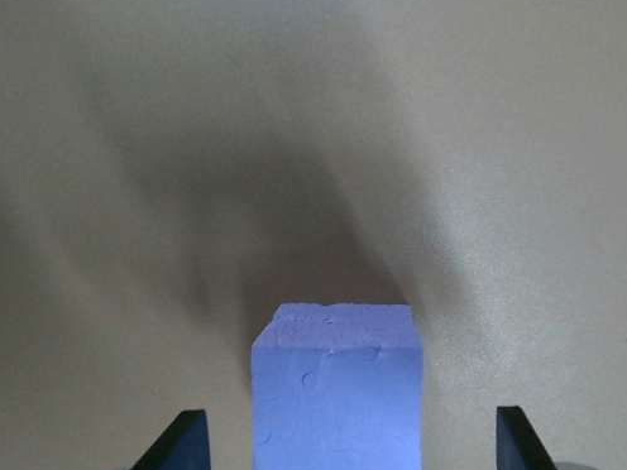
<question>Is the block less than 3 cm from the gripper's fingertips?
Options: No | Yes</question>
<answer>Yes</answer>
